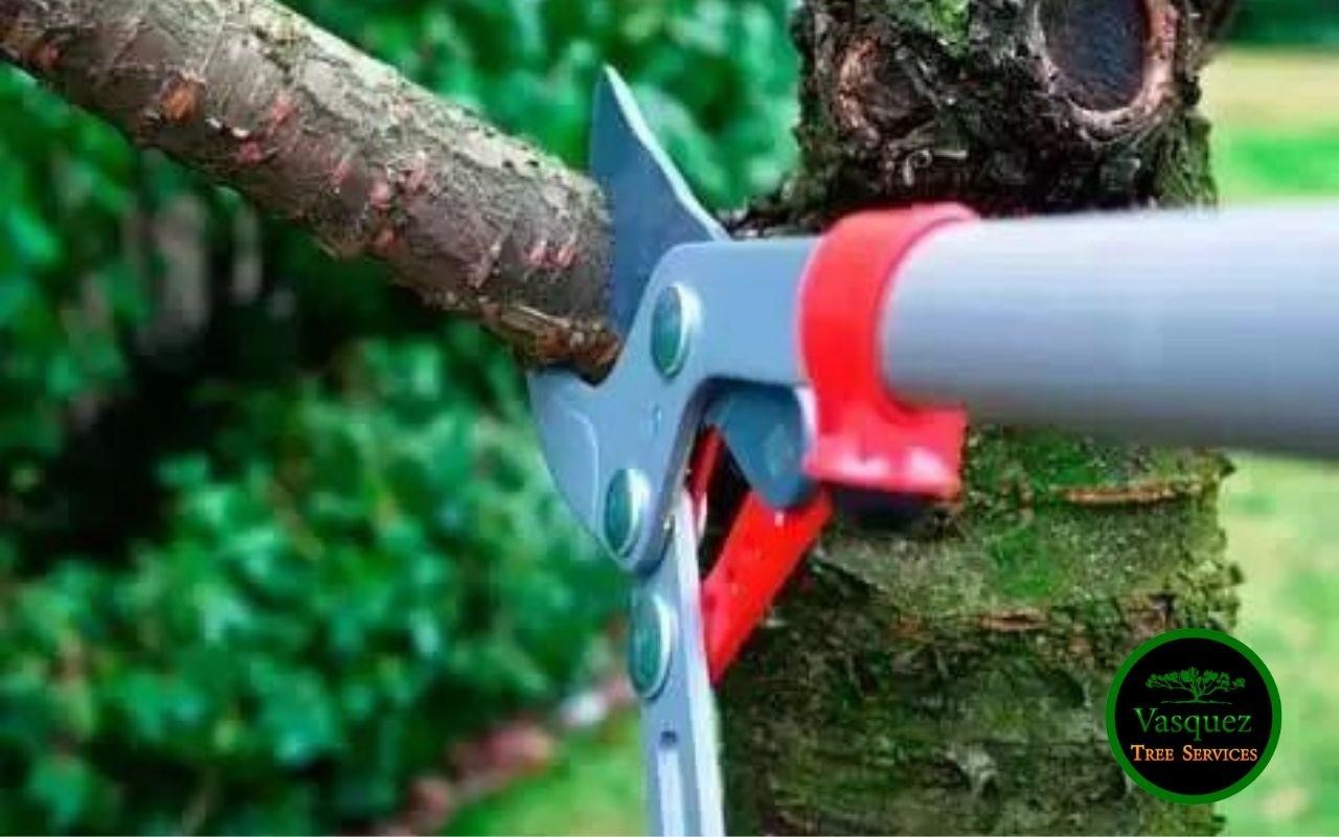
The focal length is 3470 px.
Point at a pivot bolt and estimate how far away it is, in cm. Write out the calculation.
Pixel: (650, 645)
Edges: (649, 699), (651, 593)
Apparent size = sqrt((651 - 649)^2 + (699 - 593)^2) = 106 px
True size ≈ 1.8 cm
Depth = focal length * true size / apparent size = 3470 * 1.8 / 106 = 58.9 cm
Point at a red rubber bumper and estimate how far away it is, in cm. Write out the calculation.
Pixel: (856, 369)
Edges: (859, 215), (885, 491)
Apparent size = sqrt((885 - 859)^2 + (491 - 215)^2) = 277 px
True size ≈ 3.9 cm
Depth = focal length * true size / apparent size = 3470 * 3.9 / 277 = 48.9 cm
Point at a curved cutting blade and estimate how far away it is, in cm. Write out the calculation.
Pixel: (639, 196)
Edges: (615, 70), (626, 335)
Apparent size = sqrt((626 - 615)^2 + (335 - 70)^2) = 265 px
True size ≈ 4.7 cm
Depth = focal length * true size / apparent size = 3470 * 4.7 / 265 = 61.5 cm
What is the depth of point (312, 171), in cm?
59.0
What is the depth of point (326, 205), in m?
0.593
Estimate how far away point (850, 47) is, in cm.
60.9
